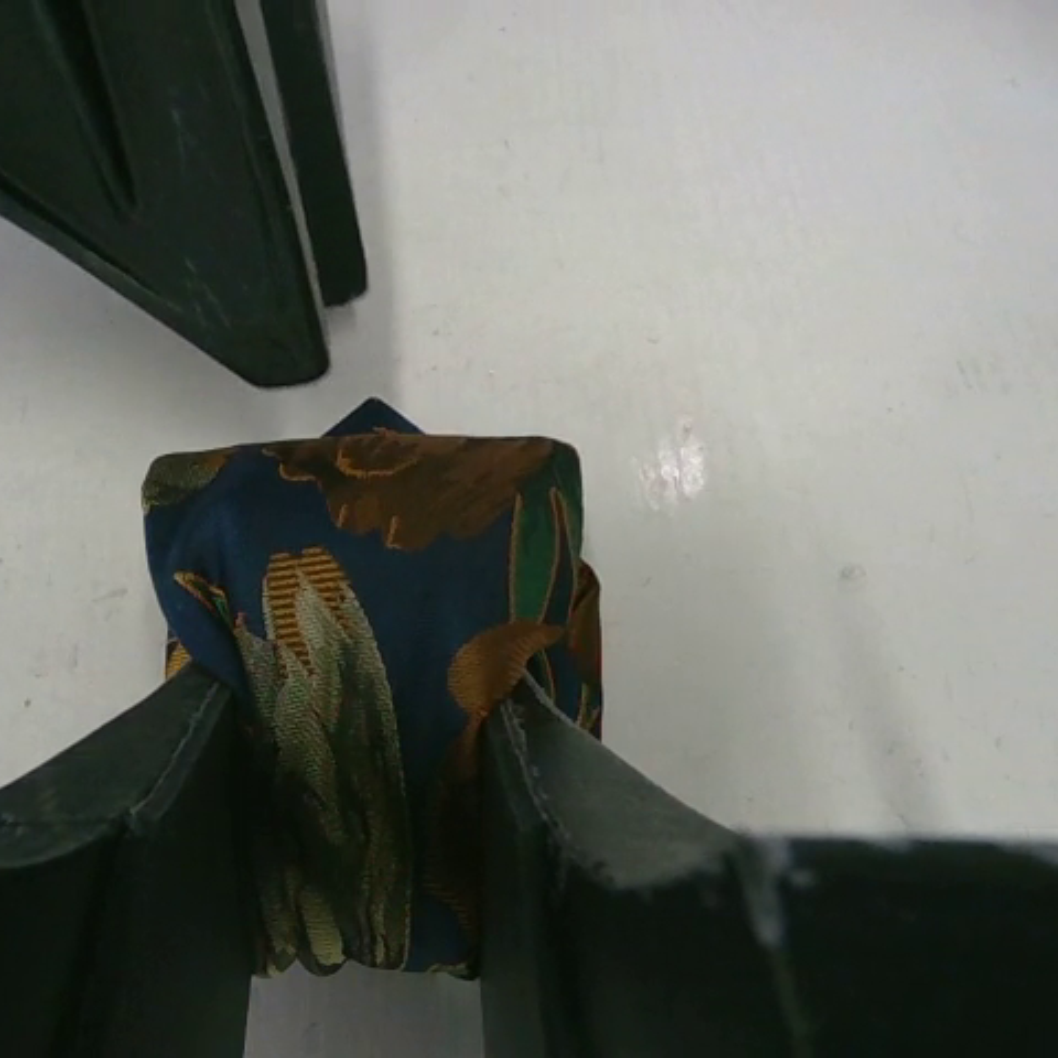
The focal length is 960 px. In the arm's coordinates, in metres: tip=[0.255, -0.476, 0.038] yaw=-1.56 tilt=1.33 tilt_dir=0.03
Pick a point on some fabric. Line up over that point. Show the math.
Fabric: at (373, 578)
Spot straight below the gripper: (372, 649)
Offset right in the image ≈ 0.004 m
Offset up in the image ≈ -0.005 m, after correcting for the viewing angle (in raw pixels, the point is above the landing spot)
Image right, in the arm's axes = (cos(yaw), sin(yaw)) = (cos(-1.56), sin(-1.56)) = (0.011, -1.000)
Image up, in the arm's axes = (-sin(yaw), cos(yaw)) = (1.000, 0.011)
Move = offset right · image right + offset up · image up = 0.004 · (0.011, -1.000) + (-0.005) · (1.000, 0.011) = (-0.005, -0.004) m
New position = tip + move = (0.255, -0.476) + (-0.005, -0.004) = (0.250, -0.480) m
Distance to move = √((-0.005)² + (-0.004)²) = 0.006 m
Already lined up (within 0.02 m)? 0.006 < 0.02, so yes
